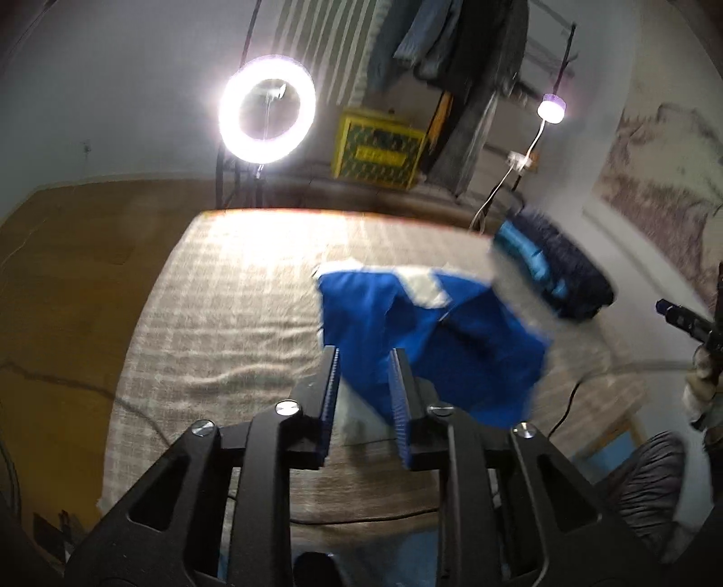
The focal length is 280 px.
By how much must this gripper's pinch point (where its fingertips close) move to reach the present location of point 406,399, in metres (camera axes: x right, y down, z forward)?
(0.014, 0.001, -0.048)

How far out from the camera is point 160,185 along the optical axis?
1.201 metres

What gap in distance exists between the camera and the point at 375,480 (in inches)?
9.85

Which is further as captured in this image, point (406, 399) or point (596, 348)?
point (596, 348)

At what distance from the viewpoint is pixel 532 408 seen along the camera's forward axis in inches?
13.97

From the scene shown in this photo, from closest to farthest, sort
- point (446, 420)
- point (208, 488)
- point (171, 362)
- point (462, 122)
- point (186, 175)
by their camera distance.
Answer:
point (208, 488) < point (446, 420) < point (171, 362) < point (462, 122) < point (186, 175)

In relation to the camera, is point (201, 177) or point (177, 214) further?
point (201, 177)

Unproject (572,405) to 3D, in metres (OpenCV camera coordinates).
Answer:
(0.387, 0.218, 0.369)

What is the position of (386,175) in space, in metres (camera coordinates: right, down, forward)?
(0.101, -0.474, 1.107)

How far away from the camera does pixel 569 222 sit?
1286 millimetres

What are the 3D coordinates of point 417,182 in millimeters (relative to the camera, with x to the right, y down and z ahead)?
(245, -467, 1160)

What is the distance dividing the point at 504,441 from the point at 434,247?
24.39 inches

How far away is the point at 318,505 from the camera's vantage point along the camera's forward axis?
0.219 meters

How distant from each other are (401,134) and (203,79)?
1029mm

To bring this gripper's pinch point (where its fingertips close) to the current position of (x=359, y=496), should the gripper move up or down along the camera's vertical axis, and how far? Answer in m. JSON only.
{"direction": "down", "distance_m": 0.187}

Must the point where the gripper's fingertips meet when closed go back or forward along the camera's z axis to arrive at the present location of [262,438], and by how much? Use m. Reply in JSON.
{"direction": "back", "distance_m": 0.066}

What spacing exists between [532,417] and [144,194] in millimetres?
1801

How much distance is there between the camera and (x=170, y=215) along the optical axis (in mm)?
1036

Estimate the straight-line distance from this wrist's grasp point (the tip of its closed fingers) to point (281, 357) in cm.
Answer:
24.4

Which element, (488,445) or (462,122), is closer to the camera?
(488,445)

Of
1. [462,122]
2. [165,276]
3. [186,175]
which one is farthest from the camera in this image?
[186,175]

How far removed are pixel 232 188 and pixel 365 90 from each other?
0.762 m

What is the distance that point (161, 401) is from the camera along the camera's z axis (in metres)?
0.257

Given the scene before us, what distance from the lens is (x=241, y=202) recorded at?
3.883 feet

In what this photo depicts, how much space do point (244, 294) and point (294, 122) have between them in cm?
47.4

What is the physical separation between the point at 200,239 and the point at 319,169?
2.545ft

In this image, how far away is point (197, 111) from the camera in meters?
1.028
